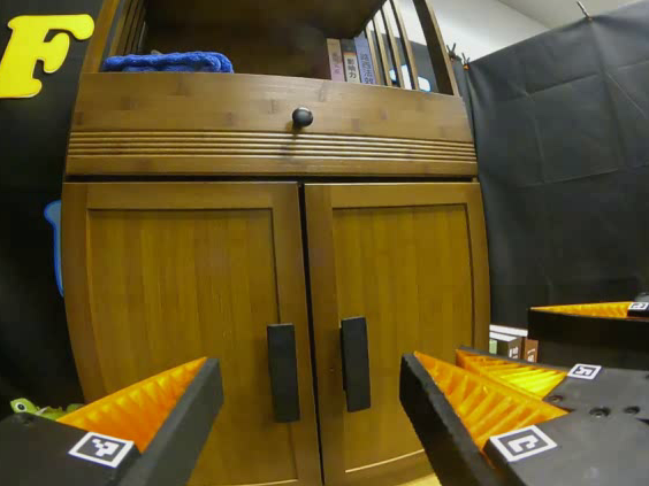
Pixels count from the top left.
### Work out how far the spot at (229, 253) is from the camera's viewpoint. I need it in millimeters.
413

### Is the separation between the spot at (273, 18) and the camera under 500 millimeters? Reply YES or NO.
NO.

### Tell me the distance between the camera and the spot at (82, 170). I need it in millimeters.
353

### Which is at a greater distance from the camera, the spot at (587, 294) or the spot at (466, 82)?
spot at (466, 82)

